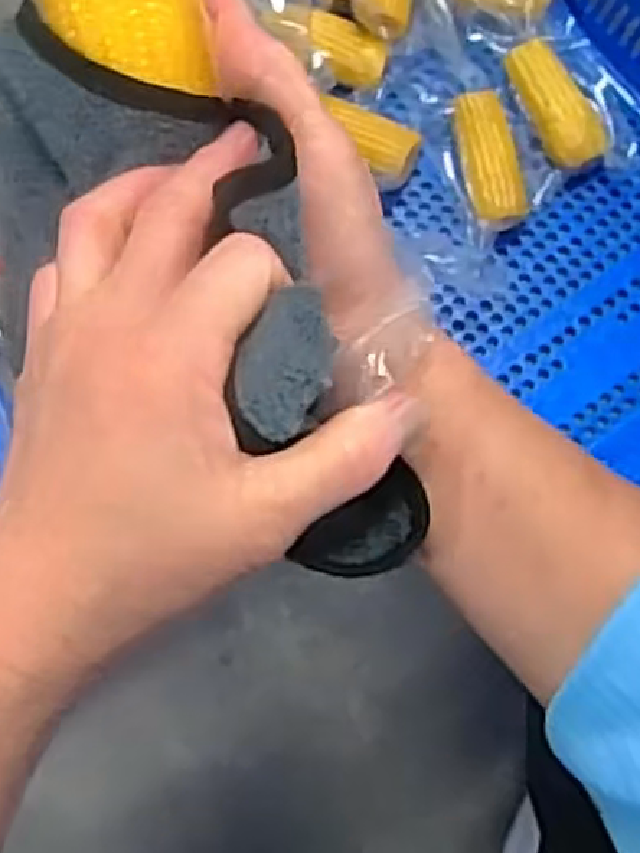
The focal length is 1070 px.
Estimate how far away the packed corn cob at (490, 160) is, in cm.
86.7
